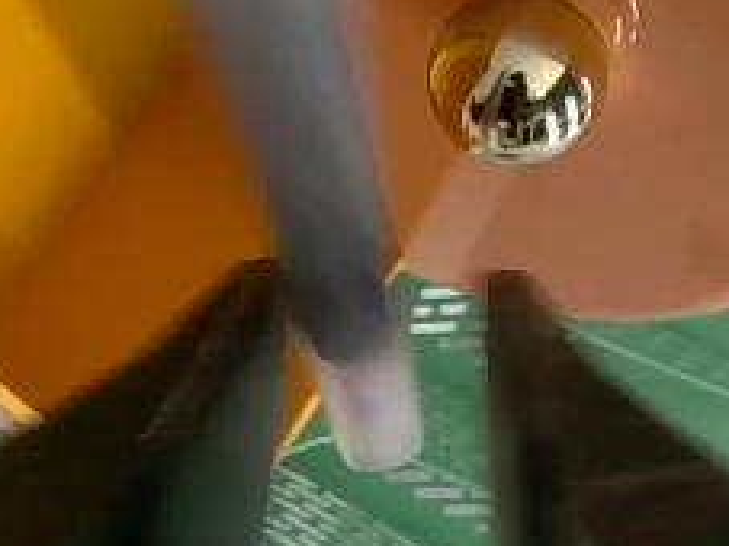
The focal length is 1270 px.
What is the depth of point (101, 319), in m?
0.267
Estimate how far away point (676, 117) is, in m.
0.164
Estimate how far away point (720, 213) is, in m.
0.176
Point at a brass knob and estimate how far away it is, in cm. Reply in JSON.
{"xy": [518, 69], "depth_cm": 15.7}
